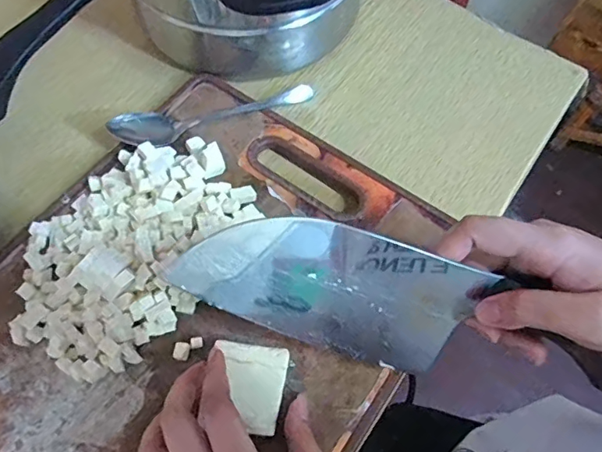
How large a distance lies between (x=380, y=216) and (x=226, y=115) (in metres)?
0.17

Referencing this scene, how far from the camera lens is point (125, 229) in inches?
14.74

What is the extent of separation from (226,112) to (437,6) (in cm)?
26.1

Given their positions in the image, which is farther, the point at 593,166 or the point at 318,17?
the point at 593,166

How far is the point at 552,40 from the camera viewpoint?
4.750ft

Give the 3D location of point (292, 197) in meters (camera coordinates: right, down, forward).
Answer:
(-0.007, -0.024, 0.417)

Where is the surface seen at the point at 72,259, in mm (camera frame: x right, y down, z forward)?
(-169, 24, 370)

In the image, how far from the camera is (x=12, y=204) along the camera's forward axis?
41.8cm

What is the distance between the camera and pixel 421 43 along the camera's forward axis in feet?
1.70

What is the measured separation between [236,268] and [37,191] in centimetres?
24.3

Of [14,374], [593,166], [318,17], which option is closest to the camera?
[14,374]

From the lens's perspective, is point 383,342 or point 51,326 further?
point 51,326

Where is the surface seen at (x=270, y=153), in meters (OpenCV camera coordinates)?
(-0.027, -0.066, 0.454)

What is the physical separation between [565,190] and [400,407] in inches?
57.75

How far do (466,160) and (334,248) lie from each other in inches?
9.40

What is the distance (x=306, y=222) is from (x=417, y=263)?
6.8 cm

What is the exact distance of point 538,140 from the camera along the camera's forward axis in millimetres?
460

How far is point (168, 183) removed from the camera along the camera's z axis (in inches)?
15.22

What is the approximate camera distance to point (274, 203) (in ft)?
1.37

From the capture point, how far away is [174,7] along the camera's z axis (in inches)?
17.18

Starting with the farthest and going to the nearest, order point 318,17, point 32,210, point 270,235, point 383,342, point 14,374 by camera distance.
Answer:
point 318,17
point 32,210
point 14,374
point 383,342
point 270,235

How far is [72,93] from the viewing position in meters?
0.48
